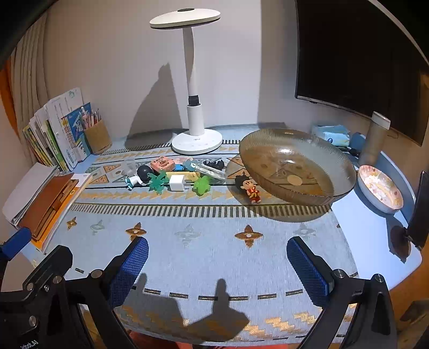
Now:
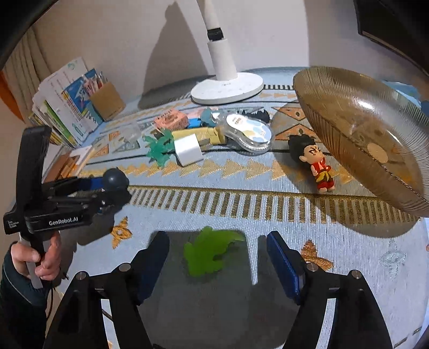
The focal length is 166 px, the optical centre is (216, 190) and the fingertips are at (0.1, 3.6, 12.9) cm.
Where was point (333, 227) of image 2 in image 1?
[261, 219]
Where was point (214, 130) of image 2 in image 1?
[193, 173]
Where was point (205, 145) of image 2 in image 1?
[187, 182]
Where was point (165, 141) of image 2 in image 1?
[162, 177]
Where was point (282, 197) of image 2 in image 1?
[232, 207]
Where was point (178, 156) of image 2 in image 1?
[170, 188]
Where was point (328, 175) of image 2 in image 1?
[256, 194]
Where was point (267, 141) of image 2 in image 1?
[223, 179]
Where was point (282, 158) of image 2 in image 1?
[231, 188]
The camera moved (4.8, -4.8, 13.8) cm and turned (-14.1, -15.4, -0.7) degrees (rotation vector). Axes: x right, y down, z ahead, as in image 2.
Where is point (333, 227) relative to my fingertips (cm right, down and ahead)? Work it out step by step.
Same point in image 1: (261, 219)
Lens distortion: too large to triangulate
Estimated depth ~ 11.8 cm
Right of the camera ~ 10.5 cm
Down from the camera ~ 3.4 cm
From the fingertips = (right, down, depth) - fingertips = (10.5, 3.4, 11.8) - (0.1, 3.6, 12.9) = (10.4, -0.2, -1.1) cm
Between the fingers? no
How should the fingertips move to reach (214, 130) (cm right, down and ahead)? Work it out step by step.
Same point in image 1: (193, 173)
Lens distortion: small
With the camera's turn undone = (193, 173) rotated by (14.1, 15.4, 0.7) degrees = (239, 130)
Shift in x = 239 - 214 = 25 px
Pixels from centre = 239 - 216 = 23 px
Depth = (focal length * move right - pixels from centre * move ahead) / shift = (166 * 4.8 - 23 * 13.8) / 25 = (796.8 - 317.4) / 25 = 479.4 / 25 = 19.2 cm
Right of the camera ~ -0.2 cm
Down from the camera ~ -7.3 cm
From the fingertips = (right, down, depth) - fingertips = (-0.2, -7.3, 19.2) - (0.1, 3.6, 12.9) = (-0.3, -10.9, 6.3) cm
Between the fingers? no
